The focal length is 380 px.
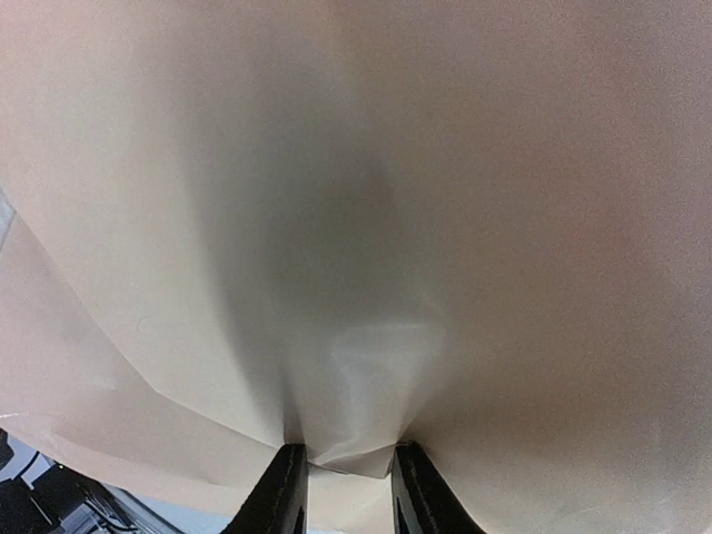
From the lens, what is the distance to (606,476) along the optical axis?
0.07m

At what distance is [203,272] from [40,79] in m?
0.07

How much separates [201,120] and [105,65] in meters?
0.03

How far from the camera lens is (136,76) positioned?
0.07m

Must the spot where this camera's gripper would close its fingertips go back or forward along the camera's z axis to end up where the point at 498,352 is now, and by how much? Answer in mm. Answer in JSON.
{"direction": "back", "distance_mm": 27}

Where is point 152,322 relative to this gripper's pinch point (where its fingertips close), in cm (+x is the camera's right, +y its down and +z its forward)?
(-5.9, -3.5, 0.8)

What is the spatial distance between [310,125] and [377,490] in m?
0.10

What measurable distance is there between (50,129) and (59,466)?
1.575 feet

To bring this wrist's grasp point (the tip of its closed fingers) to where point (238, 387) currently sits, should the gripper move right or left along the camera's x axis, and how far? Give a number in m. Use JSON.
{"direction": "left", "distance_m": 0.033}

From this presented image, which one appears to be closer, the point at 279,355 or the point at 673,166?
the point at 673,166

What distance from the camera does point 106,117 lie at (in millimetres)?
73

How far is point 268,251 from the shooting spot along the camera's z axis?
77 millimetres

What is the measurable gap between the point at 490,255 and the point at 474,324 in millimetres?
14

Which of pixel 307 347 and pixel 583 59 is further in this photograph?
pixel 307 347

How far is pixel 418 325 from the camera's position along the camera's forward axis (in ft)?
0.23

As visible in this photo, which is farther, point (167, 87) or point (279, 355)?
point (279, 355)

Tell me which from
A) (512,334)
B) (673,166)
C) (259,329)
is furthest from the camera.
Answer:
(259,329)

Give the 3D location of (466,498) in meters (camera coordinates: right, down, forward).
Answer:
(0.032, 0.062, 0.087)

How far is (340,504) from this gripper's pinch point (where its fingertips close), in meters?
0.03

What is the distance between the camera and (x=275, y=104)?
0.205ft

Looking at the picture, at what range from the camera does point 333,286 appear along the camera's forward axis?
0.247ft

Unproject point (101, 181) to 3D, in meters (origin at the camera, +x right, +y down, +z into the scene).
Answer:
(-0.063, -0.022, 0.082)

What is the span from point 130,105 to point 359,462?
104mm

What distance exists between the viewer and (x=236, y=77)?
0.203 ft

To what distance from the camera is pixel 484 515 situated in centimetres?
8.7

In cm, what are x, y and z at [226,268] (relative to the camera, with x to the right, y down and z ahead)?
(-2.7, 0.0, 8.2)

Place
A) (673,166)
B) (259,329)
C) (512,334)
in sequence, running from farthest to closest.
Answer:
1. (259,329)
2. (512,334)
3. (673,166)
